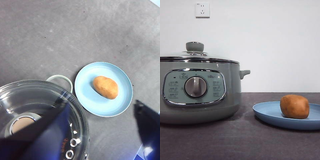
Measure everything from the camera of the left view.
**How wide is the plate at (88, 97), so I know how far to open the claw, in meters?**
~0.200m

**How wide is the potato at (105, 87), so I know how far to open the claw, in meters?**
~0.062m

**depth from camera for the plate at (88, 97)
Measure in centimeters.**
~54.2cm

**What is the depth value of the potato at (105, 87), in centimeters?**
~52.2cm

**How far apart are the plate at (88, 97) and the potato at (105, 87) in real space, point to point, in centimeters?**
~6.9cm

